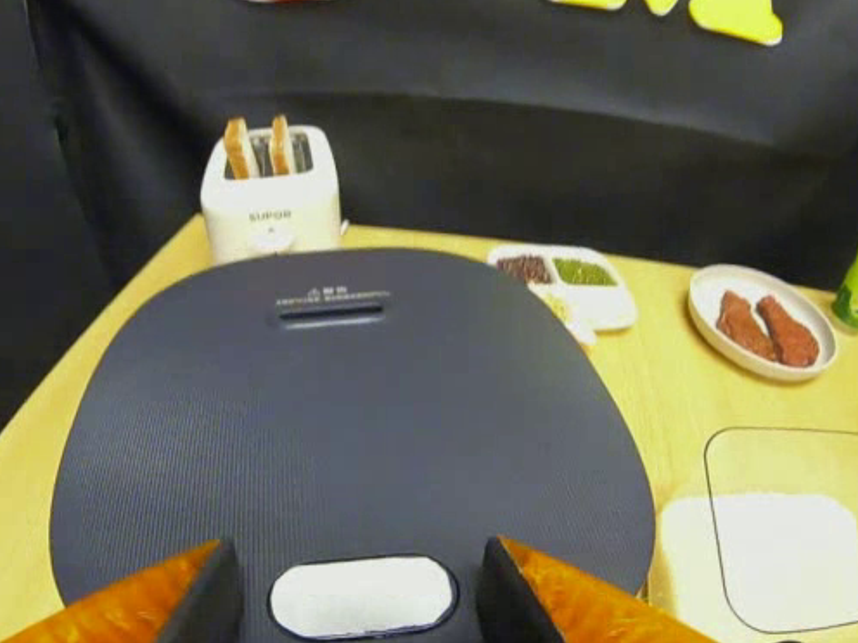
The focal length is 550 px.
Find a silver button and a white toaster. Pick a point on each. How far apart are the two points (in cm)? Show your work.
Silver button: pixel (362, 597), depth: about 13.0 cm
White toaster: pixel (270, 197), depth: about 41.4 cm
Offset across the image: about 21.9 cm
Depth offset = 41.4 - 13.0 = 28.4 cm
Straight-line distance = sqrt(offset across the image^2 + depth offset^2) = sqrt(21.9^2 + 28.4^2) = 35.9 cm
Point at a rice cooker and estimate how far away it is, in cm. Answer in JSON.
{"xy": [343, 419], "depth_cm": 17.9}
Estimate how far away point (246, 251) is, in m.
0.427
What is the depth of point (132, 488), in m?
0.157
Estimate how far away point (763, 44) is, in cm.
48.4
